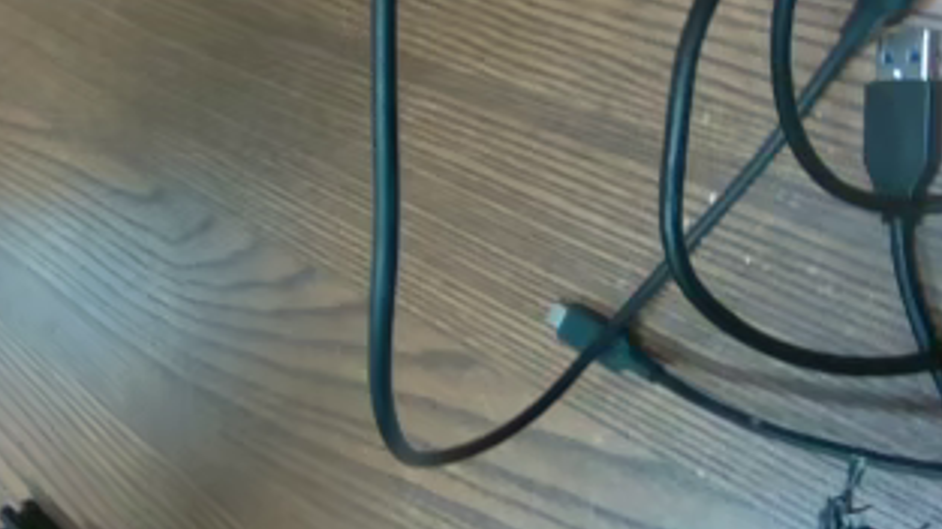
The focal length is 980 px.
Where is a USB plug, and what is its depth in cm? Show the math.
Position in the image: (904, 91)
Edge pixels: (904, 28), (904, 196)
Size in the image = 196 - 28 = 168 px
Real size ~ 4.2 cm
Depth = focal length * real size / size in the image = 980 * 4.2 / 168 = 24.5 cm
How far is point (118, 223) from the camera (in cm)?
47.5
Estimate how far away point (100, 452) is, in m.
0.494
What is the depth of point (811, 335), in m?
0.262
